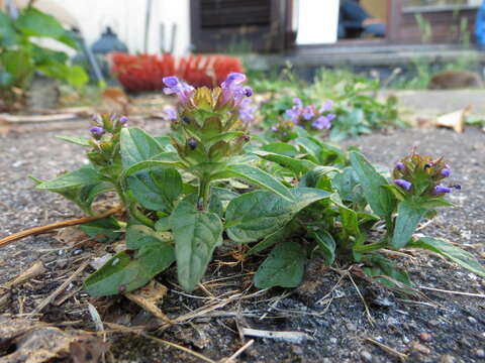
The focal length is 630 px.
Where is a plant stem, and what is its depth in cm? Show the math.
Location: (204, 193)
Endpoints: (204, 177), (204, 210)
Span in pixels = 210 - 177 = 33 px
Physical span ≈ 1.2 cm
Distance = focal length * physical span / span in pixels = 630 * 1.2 / 33 = 22.9 cm
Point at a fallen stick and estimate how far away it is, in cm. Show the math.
Location: (278, 335)
Endpoints: (241, 330), (312, 339)
Span in pixels = sqrt((312 - 241)^2 + (339 - 330)^2) = 72 px
Physical span ≈ 2.4 cm
Distance = focal length * physical span / span in pixels = 630 * 2.4 / 72 = 21.0 cm
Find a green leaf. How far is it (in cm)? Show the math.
Location: (266, 212)
Endpoints: (226, 226), (327, 192)
Span in pixels = sqrt((327 - 226)^2 + (226 - 192)^2) = 107 px
Physical span ≈ 3.9 cm
Distance = focal length * physical span / span in pixels = 630 * 3.9 / 107 = 23.0 cm
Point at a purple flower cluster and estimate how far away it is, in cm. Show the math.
Location: (225, 98)
Endpoints: (164, 92), (250, 100)
Span in pixels = sqrt((250 - 164)^2 + (100 - 92)^2) = 86 px
Physical span ≈ 3.0 cm
Distance = focal length * physical span / span in pixels = 630 * 3.0 / 86 = 22.0 cm
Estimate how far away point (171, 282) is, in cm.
23.8
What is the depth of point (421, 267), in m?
0.257
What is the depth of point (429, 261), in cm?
26.2
